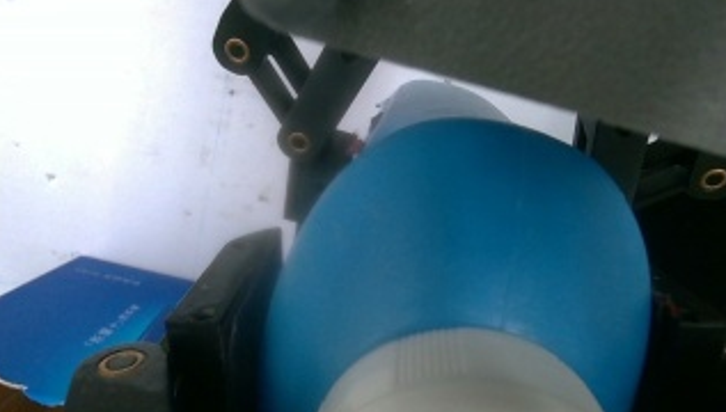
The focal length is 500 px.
Pixel (614, 312) has a depth from the camera of 68 millimeters.
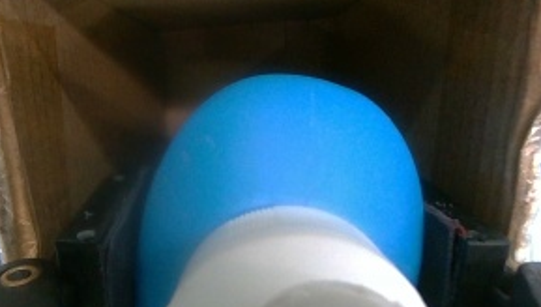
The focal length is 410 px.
Pixel (317, 154) has a depth from the camera of 74 millimeters.
